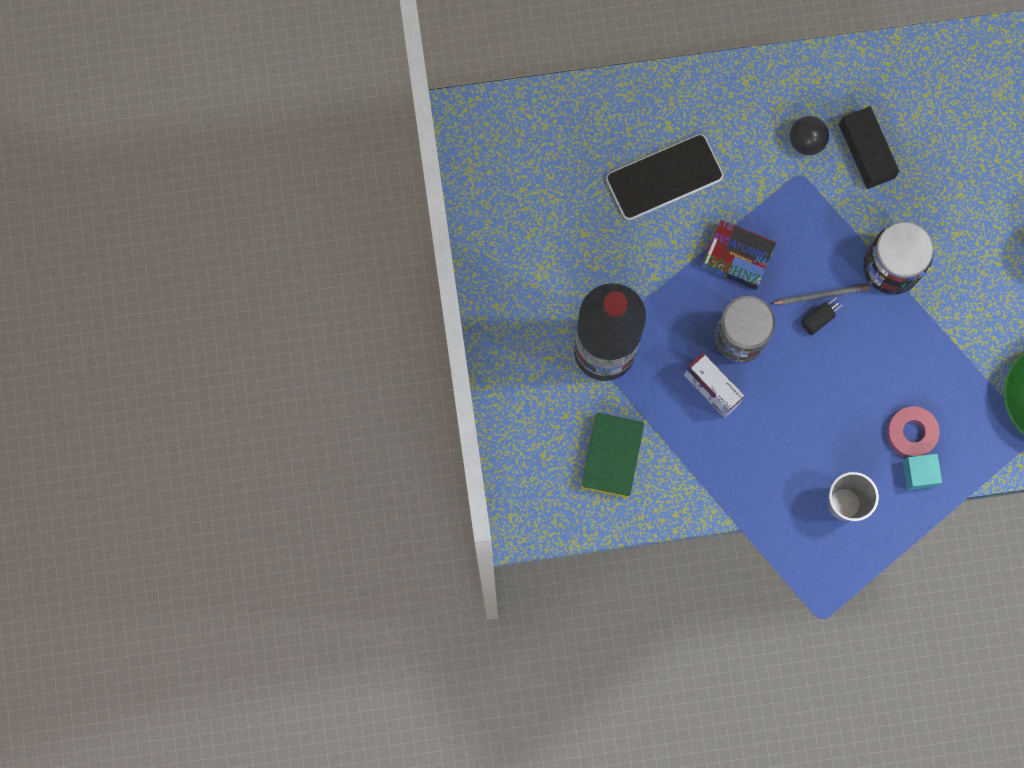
**Report the depth value at the box at (x=868, y=147). A rough figure will do. Tell me briefly.**
Close to 3.0 m.

**From the camera, how far is the charger at (x=819, y=317)? A rough figure will do. Tell me briefly.**
It's 3.0 m away.

**Give the depth of the can at (x=744, y=329) relative to the camera. A rough figure will do. Tell me briefly.**
Looks like 2.9 m.

**From this vantage point, how far off is the cup at (x=852, y=497)? A rough figure will do. Tell me briefly.**
Roughly 2.9 m.

**Which object, the spot at pixel (x=91, y=307) or the spot at pixel (x=604, y=293), has more distance to the camera? Tell me briefly.**
The spot at pixel (x=91, y=307) lies farther out.

**Please tell me the depth of the spot at pixel (x=715, y=405) as seen from the camera. A rough figure will do. Tell me briefly.**
The camera is 3.0 m from the spot at pixel (x=715, y=405).

**How far back from the lens is the spot at pixel (x=740, y=299)? A rough figure will do. Tell me briefly.**
Close to 2.9 m.

**Assess if the spot at pixel (x=607, y=367) is at a larger distance from the camera than the spot at pixel (x=11, y=723). (Y/N)**
N.

